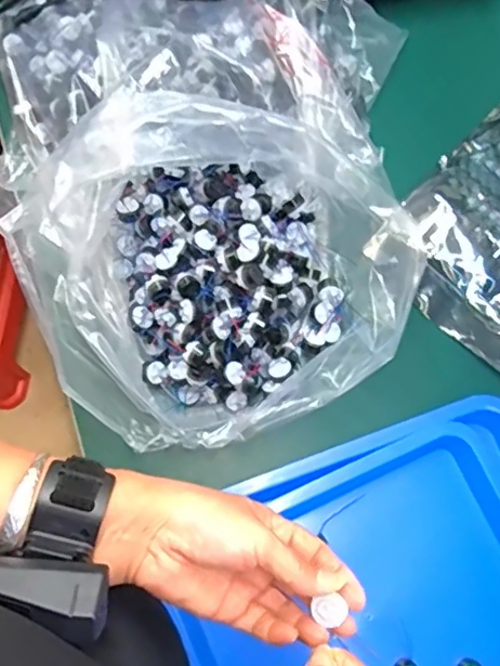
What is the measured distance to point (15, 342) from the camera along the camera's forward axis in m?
1.310

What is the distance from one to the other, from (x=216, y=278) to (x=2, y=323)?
0.804 meters

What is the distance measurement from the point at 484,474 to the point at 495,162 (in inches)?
12.87

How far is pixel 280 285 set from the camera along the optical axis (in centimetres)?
56.9

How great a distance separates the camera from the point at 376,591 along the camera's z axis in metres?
0.562

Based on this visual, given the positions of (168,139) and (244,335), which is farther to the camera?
(244,335)

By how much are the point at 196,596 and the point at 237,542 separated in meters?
0.044

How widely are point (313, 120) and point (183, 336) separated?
0.788 feet

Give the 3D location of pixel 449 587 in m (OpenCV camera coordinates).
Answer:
(0.191, 0.244, 0.567)

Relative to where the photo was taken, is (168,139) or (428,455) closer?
(168,139)

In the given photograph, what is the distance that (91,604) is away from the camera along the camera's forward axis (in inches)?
10.87

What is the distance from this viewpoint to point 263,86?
595 millimetres

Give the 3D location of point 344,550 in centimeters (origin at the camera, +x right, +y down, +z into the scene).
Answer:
(9.0, 20.7, 56.3)

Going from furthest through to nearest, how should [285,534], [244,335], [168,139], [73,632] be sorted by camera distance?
[244,335], [168,139], [285,534], [73,632]

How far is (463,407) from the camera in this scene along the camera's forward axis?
572 mm

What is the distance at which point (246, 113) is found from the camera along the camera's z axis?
0.505 m

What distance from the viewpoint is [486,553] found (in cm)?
57.3

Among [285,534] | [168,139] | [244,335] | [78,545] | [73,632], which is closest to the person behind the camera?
[73,632]

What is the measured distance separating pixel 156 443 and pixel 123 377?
0.067m

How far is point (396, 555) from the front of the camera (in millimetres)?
575

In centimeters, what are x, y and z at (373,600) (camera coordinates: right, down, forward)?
(11.7, 25.3, 55.9)

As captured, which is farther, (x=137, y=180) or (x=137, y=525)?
(x=137, y=180)

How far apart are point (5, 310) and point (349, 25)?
0.844m
